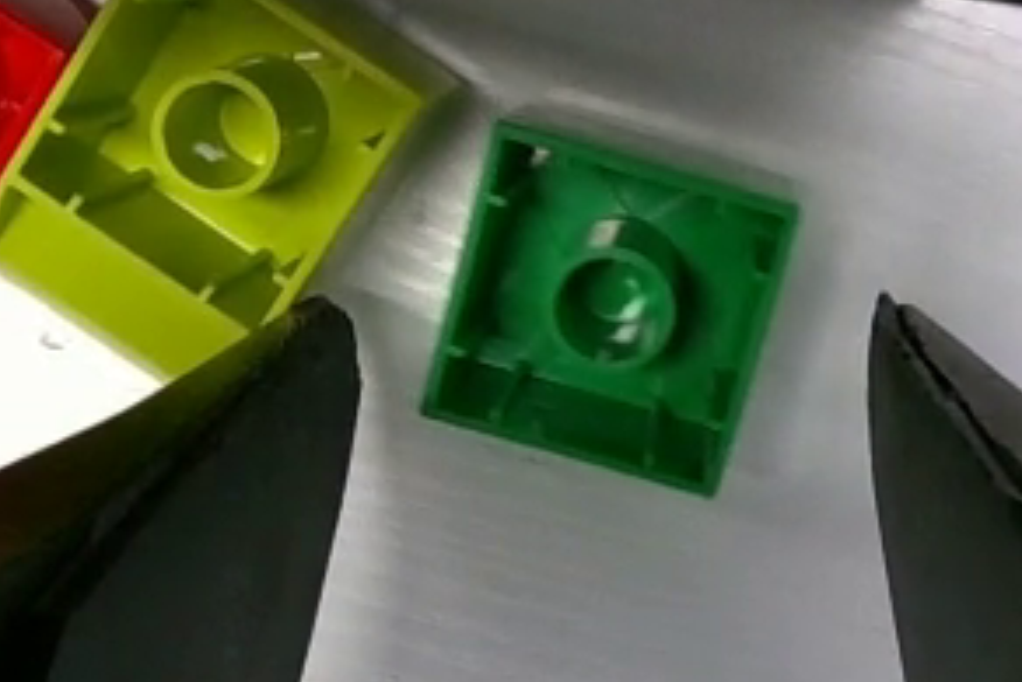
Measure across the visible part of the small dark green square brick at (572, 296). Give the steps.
Real span ≈ 3.1 cm
Endpoints: (463, 265), (759, 349)
Span in pixels = √((759 − 463)² + (349 − 265)²) = 308 px
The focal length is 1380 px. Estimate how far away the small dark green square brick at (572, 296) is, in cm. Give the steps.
Distance = focal length × real span / span in pixels = 1380 × 3.1 / 308 = 13.9 cm
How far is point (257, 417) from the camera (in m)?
0.115
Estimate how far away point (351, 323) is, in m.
0.156
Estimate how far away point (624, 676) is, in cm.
16.9
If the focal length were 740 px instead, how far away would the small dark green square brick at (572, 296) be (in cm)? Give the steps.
Distance = focal length × real span / span in pixels = 740 × 3.1 / 308 = 7.4 cm
